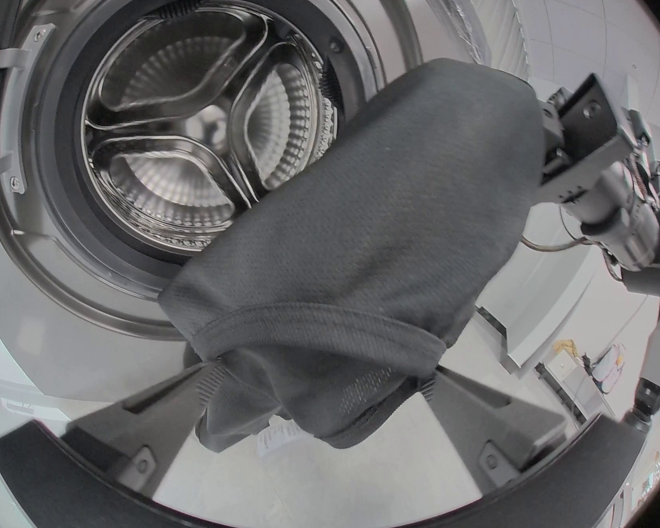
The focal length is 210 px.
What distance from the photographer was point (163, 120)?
0.251 meters

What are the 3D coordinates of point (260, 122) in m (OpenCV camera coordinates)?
(-0.143, -0.302, 0.369)

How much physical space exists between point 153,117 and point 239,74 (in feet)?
0.591

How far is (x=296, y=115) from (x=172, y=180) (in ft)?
1.036

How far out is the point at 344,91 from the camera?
184 mm

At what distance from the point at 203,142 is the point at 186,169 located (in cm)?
6.9

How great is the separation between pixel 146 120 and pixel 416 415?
3.416 feet

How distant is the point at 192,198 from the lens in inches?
14.96

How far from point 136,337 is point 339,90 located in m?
0.372

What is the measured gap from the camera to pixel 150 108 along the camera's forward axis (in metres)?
0.226

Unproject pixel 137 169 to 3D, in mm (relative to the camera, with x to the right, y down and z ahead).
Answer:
(-375, -186, 278)

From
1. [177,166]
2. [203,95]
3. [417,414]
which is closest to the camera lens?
[203,95]

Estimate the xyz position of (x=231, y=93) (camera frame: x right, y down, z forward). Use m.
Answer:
(-0.177, -0.320, 0.286)

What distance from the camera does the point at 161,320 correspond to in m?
0.190

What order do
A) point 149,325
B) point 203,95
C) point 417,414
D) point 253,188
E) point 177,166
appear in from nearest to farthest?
point 149,325 < point 203,95 < point 177,166 < point 253,188 < point 417,414

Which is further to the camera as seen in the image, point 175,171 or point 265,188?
point 265,188

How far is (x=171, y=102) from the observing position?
0.239 meters

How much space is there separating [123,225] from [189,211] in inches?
10.13

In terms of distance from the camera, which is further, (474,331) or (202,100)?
(474,331)

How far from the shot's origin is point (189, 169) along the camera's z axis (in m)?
0.342

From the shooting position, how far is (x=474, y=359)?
111.6 cm

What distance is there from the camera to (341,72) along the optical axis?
0.162 metres

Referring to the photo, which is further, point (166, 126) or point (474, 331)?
point (474, 331)
